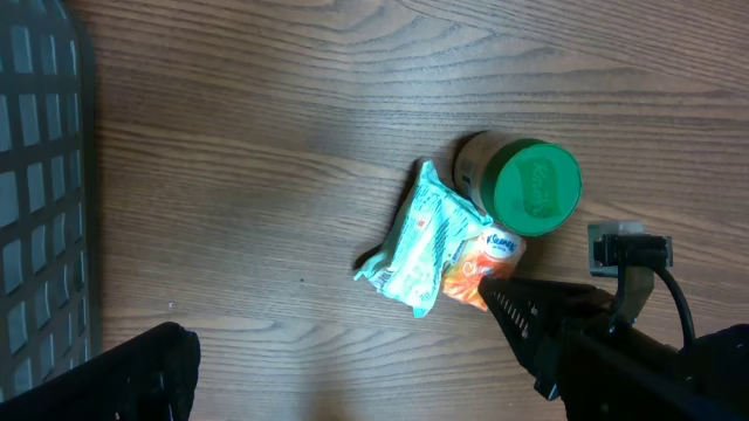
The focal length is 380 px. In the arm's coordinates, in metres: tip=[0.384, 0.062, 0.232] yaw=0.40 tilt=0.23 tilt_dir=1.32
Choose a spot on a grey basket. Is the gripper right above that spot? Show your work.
Grey basket: at (50, 337)
Spot straight below the gripper: (334, 175)
Error right in the image ≈ -0.181 m
Error up in the image ≈ -0.083 m
Image right, in the arm's axes = (cos(yaw), sin(yaw)) = (cos(0.40), sin(0.40)) = (0.921, 0.389)
Image up, in the arm's axes = (-sin(yaw), cos(yaw)) = (-0.389, 0.921)
Move = error right × image right + error up × image up = -0.181 × (0.921, 0.389) + (-0.083) × (-0.389, 0.921) = (-0.134, -0.147) m
Target = tip + move = (0.384, 0.062) + (-0.134, -0.147) = (0.250, -0.085) m
Length of the move = √((-0.134)² + (-0.147)²) = 0.199 m
Lined up (within 0.02 m)? 0.199 ≥ 0.02, so no
